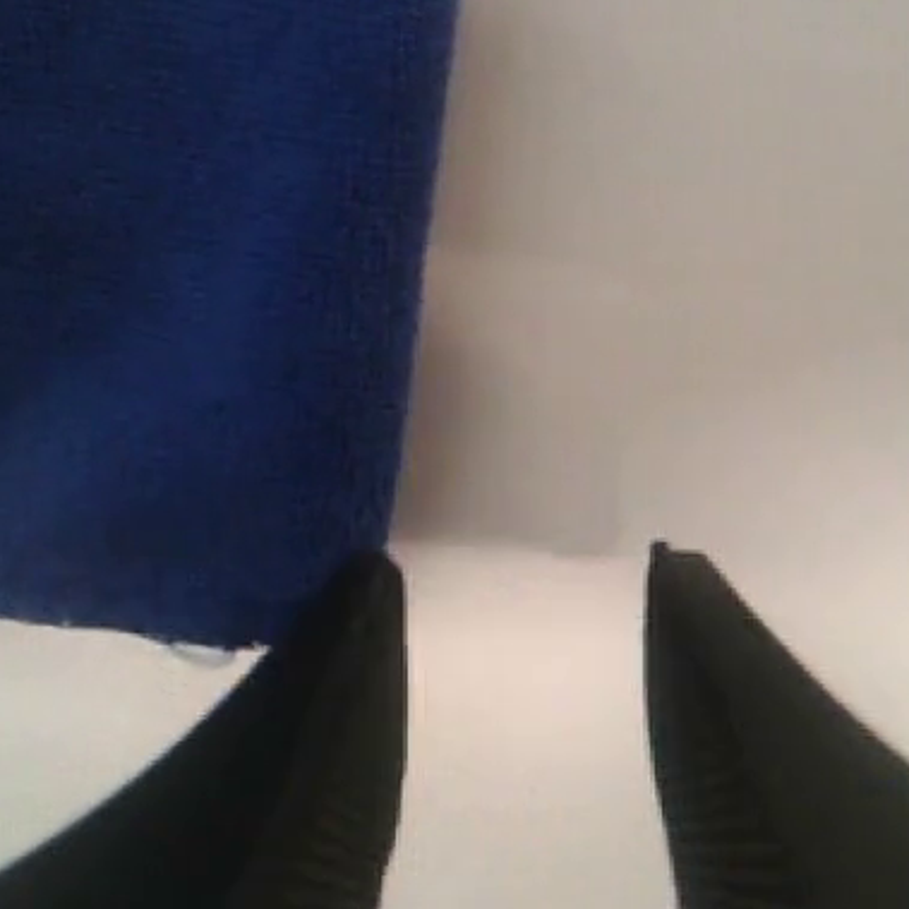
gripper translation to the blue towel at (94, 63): 43 mm to the left, 55 mm up, 19 mm forward.
